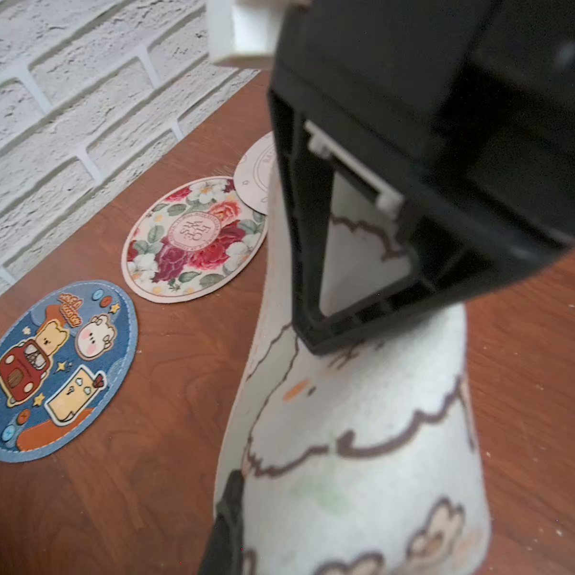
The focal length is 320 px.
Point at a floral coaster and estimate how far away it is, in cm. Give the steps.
Location: (194, 240)
Endpoints: (135, 292), (240, 200)
Apparent size = sqrt((240 - 135)**2 + (292 - 200)**2) = 140 px
Physical size ~ 15.4 cm
Depth = focal length * physical size / apparent size = 320 * 15.4 / 140 = 35.2 cm
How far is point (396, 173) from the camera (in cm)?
5.5
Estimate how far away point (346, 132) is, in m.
0.061
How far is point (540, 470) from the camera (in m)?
0.182
